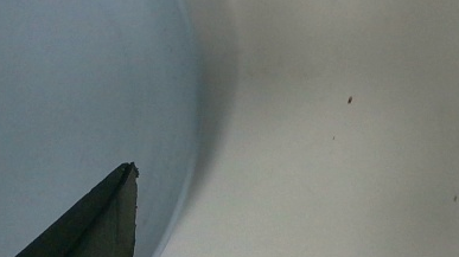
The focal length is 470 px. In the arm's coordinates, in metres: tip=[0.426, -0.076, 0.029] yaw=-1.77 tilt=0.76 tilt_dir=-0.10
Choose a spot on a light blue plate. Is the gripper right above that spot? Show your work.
Light blue plate: at (46, 53)
Going straight down, the gripper lands at: (310, 167)
Offset right in the image ≈ -0.128 m
Offset up in the image ≈ 0.052 m
Image right, in the arm's axes = (cos(yaw), sin(yaw)) = (cos(-1.77), sin(-1.77)) = (-0.198, -0.980)
Image up, in the arm's axes = (-sin(yaw), cos(yaw)) = (0.980, -0.198)
Move = offset right × image right + offset up × image up = -0.128 × (-0.198, -0.980) + 0.052 × (0.980, -0.198) = (0.076, 0.115) m
Target = tip + move = (0.426, -0.076) + (0.076, 0.115) = (0.502, 0.039) m
Length of the move = √(0.076² + 0.115²) = 0.138 m
Lined up (within 0.02 m)? 0.138 ≥ 0.02, so no
